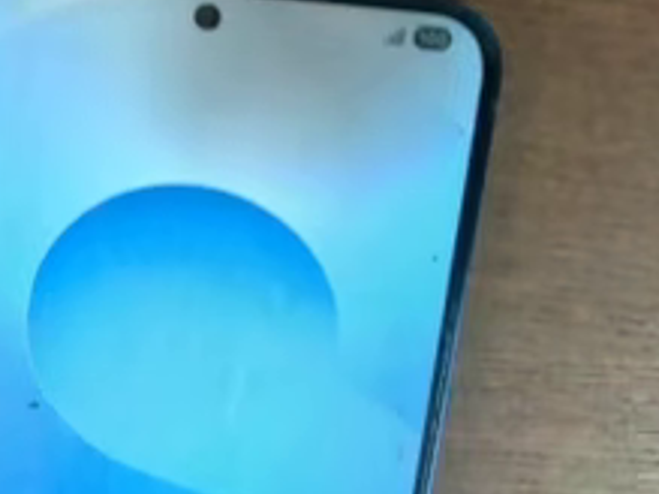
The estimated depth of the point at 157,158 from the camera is thirteen centimetres.
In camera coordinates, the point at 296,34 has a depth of twelve centimetres.
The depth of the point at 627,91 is fourteen centimetres.
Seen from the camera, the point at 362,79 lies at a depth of thirteen centimetres.
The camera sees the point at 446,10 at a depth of thirteen centimetres.
